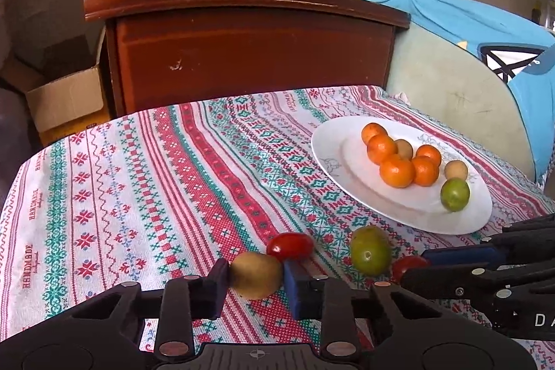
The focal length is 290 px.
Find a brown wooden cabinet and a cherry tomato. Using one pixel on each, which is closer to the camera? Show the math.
Brown wooden cabinet: at (250, 46), depth ~ 31.5 cm
Cherry tomato: at (290, 246), depth ~ 17.0 cm
Depths: 17.0 < 31.5
Closer: cherry tomato
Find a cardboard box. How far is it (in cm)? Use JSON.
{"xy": [66, 100], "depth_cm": 34.1}
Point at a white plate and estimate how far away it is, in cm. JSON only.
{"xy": [338, 158], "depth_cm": 26.2}
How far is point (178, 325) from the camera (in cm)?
7.2
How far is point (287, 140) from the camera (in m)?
0.291
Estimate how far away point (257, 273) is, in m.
0.147
